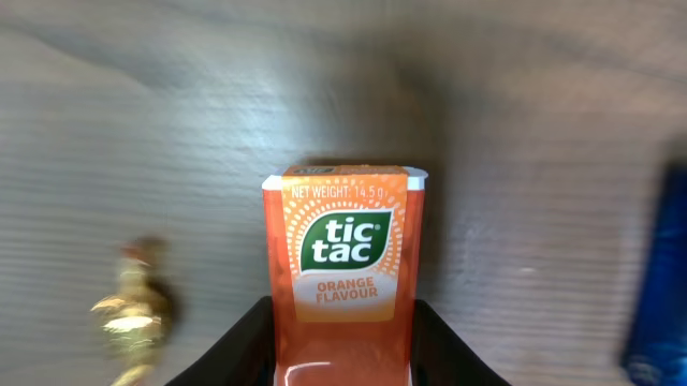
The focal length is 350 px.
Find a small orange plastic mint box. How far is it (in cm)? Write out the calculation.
Location: (341, 209)
Opposite edges: (271, 275), (415, 275)
Size in pixels = 415 - 271 = 144 px
Physical size ≈ 3.5 cm
Distance from the camera = focal length · physical size / size in pixels = 350 · 3.5 / 144 = 8.5 cm
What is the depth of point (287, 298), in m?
0.08
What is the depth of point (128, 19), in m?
0.09
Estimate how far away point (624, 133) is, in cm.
9.9
